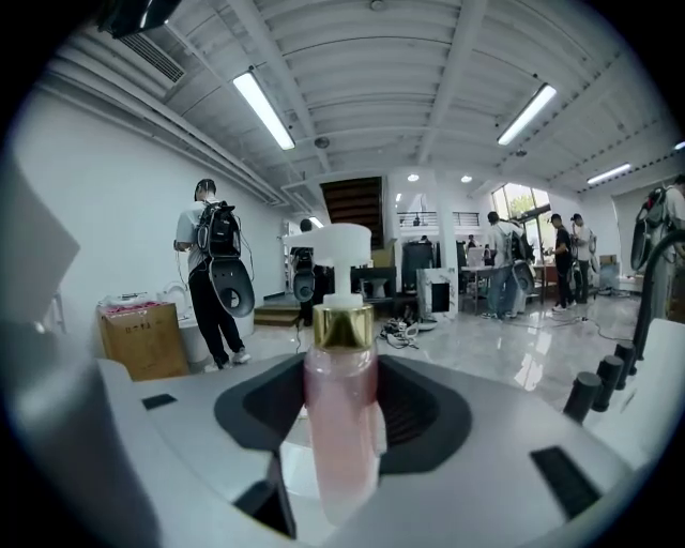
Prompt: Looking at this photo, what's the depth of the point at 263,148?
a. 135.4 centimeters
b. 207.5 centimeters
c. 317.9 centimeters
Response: b.

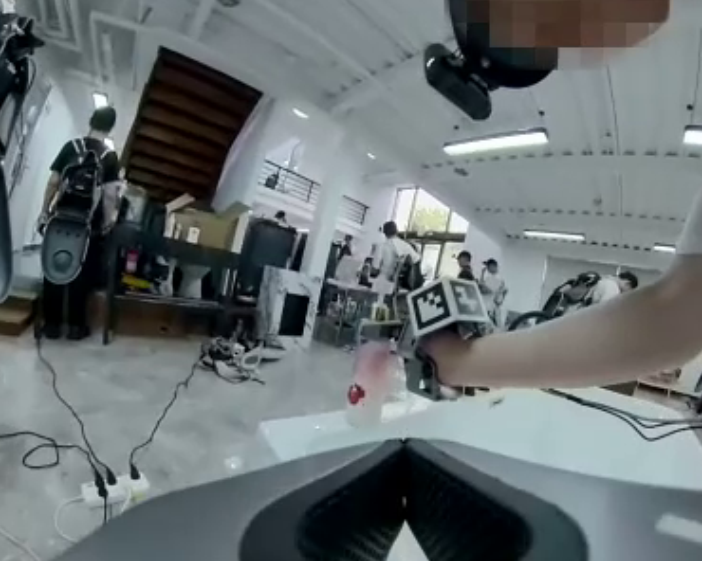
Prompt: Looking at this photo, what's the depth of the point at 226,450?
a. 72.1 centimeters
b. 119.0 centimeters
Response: b.

